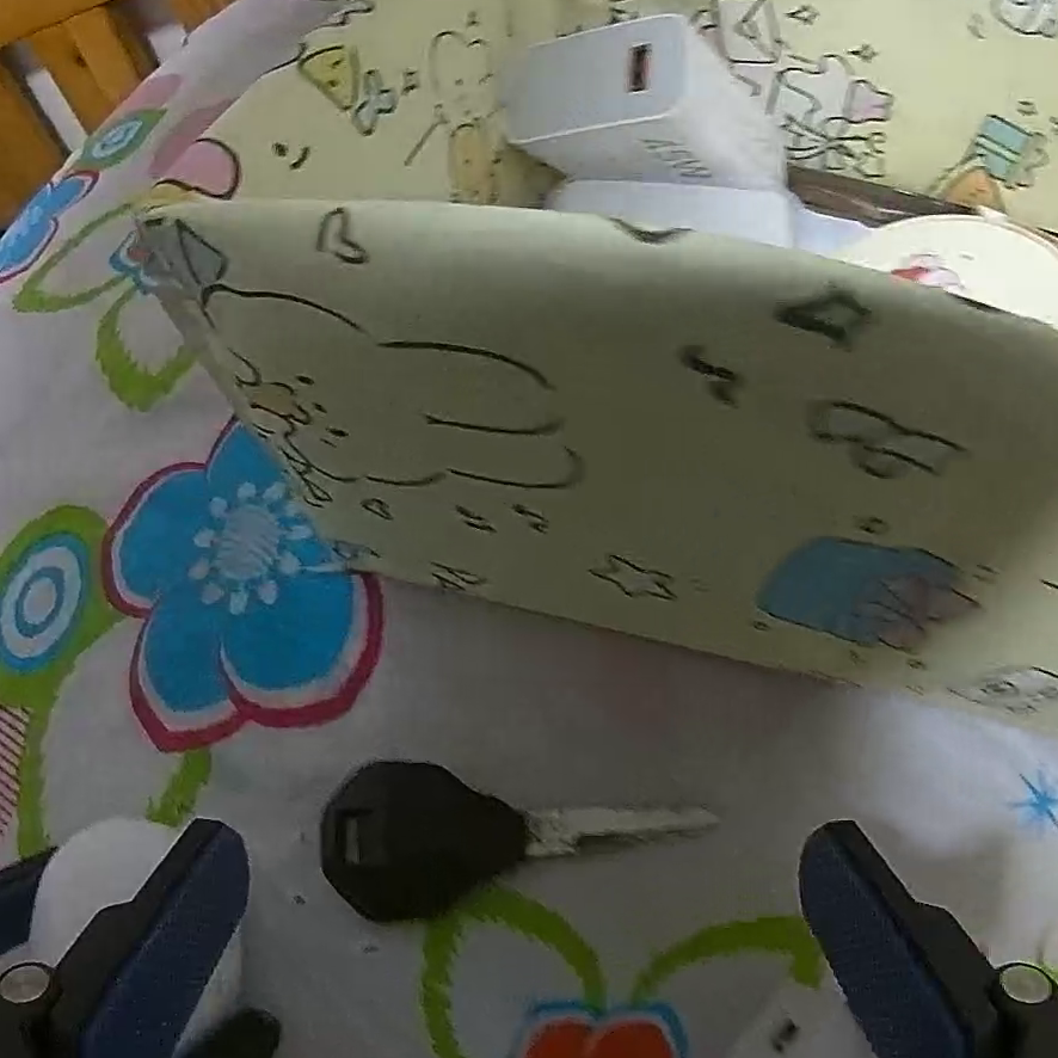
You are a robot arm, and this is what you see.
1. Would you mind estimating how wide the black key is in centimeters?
3.9 cm
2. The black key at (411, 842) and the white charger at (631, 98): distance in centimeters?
15.2 cm
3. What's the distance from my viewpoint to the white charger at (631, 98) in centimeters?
11.8 cm
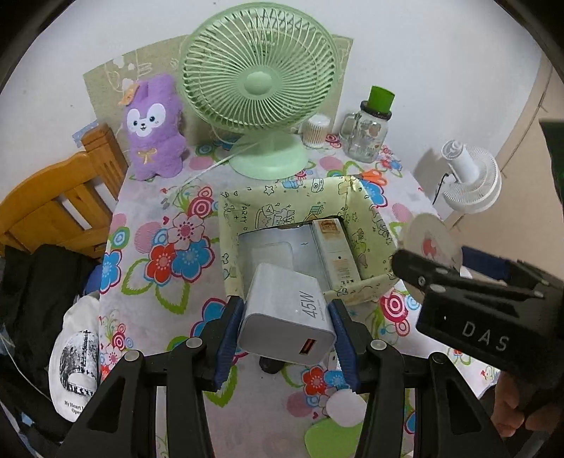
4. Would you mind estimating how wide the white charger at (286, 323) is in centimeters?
4.3 cm
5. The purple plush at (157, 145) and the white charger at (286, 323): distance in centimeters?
41.9 cm
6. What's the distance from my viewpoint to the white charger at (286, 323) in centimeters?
9.2 cm
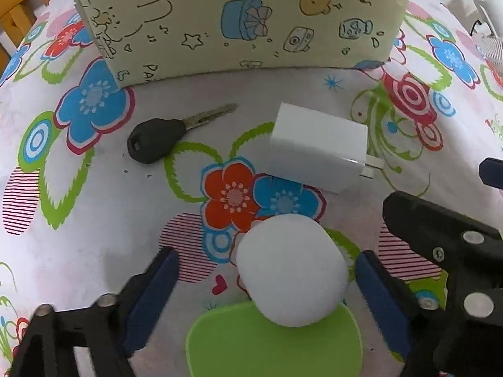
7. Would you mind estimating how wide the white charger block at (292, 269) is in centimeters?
4.4 cm
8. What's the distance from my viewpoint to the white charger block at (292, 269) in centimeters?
10.0 cm
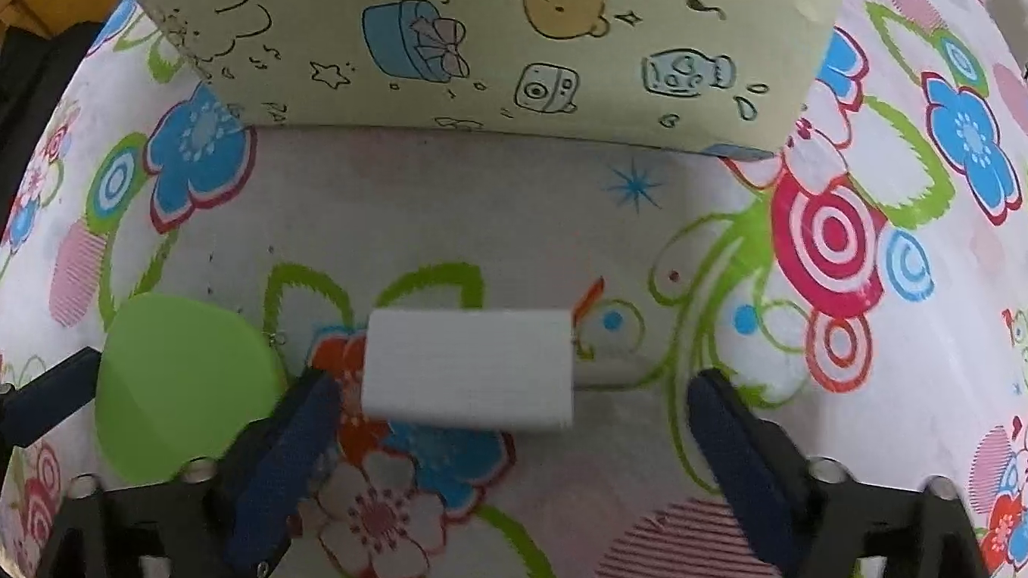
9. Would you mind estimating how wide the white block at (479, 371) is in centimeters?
2.5 cm
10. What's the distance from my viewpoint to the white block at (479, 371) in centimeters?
9.4 cm
